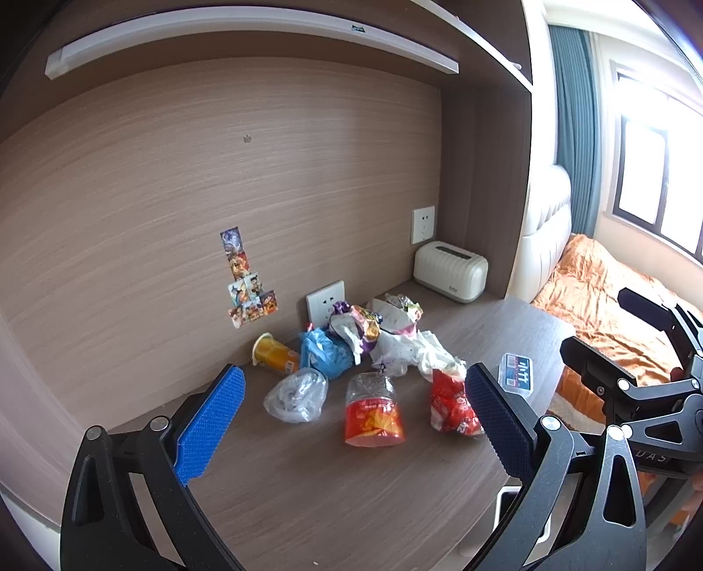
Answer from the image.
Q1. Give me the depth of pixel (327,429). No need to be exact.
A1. ~35 centimeters

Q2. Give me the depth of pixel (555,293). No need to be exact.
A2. ~105 centimeters

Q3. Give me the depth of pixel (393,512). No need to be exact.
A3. ~24 centimeters

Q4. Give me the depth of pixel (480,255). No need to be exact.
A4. ~61 centimeters

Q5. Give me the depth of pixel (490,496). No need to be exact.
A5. ~24 centimeters

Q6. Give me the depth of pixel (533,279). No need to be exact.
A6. ~85 centimeters

